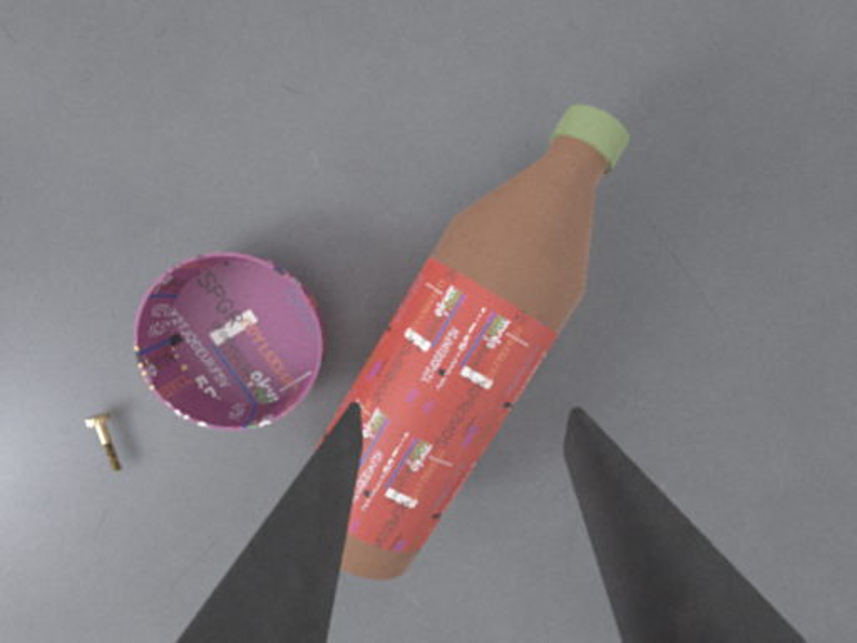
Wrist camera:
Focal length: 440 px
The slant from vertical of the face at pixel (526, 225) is 57 deg.
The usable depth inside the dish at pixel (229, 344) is 2.4 cm.
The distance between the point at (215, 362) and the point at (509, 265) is 15.6 cm.
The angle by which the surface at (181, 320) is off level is 0 deg.
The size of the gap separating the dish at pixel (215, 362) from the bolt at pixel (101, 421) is 4.0 cm.
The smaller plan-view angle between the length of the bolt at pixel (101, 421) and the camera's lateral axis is 78 deg.
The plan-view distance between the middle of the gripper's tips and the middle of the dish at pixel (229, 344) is 9.3 cm.
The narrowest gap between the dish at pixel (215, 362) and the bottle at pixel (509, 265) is 1.7 cm.
